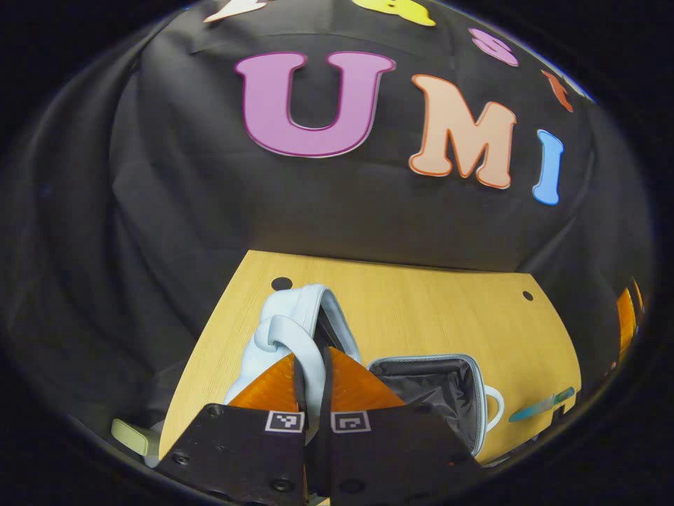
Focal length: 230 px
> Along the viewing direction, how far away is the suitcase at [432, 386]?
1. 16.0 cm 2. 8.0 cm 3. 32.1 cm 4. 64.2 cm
3. 32.1 cm
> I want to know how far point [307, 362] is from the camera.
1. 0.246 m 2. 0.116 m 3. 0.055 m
2. 0.116 m
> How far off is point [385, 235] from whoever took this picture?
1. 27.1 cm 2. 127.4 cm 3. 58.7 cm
3. 58.7 cm
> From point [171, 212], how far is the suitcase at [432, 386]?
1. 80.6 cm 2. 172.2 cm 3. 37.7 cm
1. 80.6 cm
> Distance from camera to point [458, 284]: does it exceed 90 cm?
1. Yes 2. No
2. No
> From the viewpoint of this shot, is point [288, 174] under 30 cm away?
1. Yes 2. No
2. No
